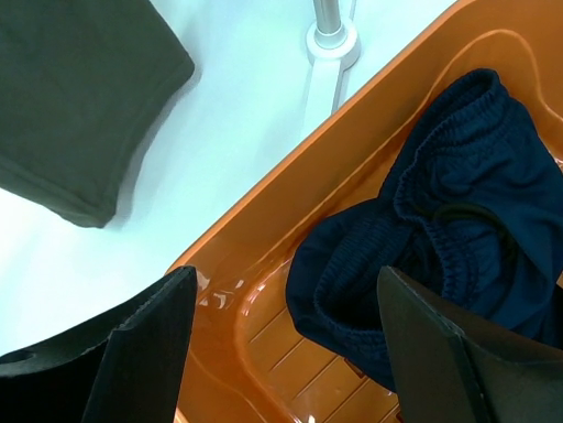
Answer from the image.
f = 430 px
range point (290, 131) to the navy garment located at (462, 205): 21.1 cm.
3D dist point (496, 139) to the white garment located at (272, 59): White garment not found.
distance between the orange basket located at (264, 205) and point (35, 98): 21.2 cm.
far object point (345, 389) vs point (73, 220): Point (73, 220).
